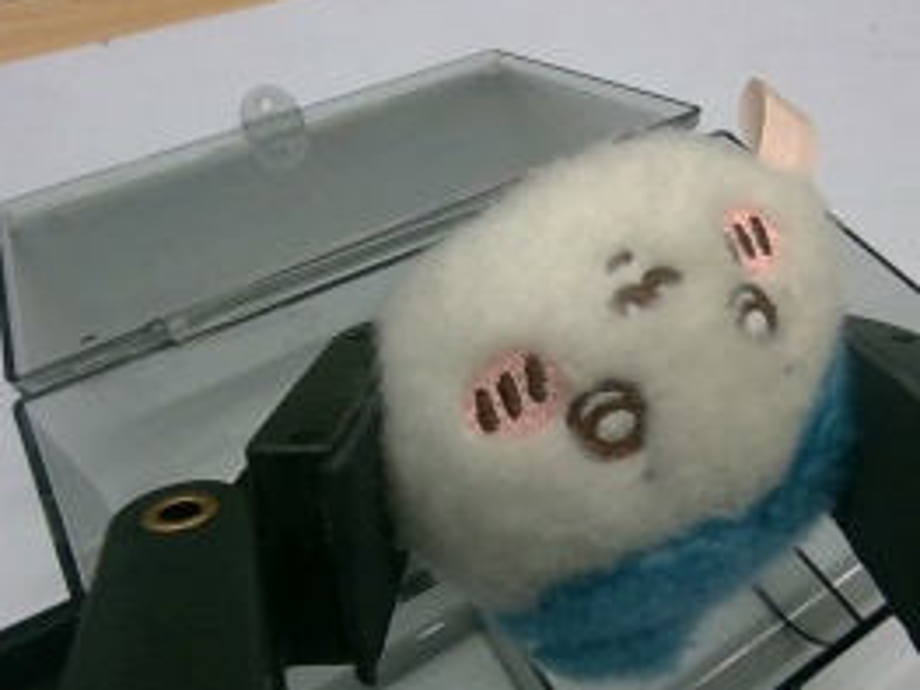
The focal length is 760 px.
Q1. If the robot finishes with the plush and moves on to the lid, is its sideways motion in the image to the right or left?
A1. left

Q2. Would cropping away the right half of this picture keep the lid in view?
A2. yes

Q3. If something struck the plush on its right as seen in the photo, would the plush move toward the edge or the middle of the frame?
A3. the middle

Q4. To make 'the plush is ___ the camera than the lid' false, which would you put in the blank, closer to or farther from?
A4. farther from

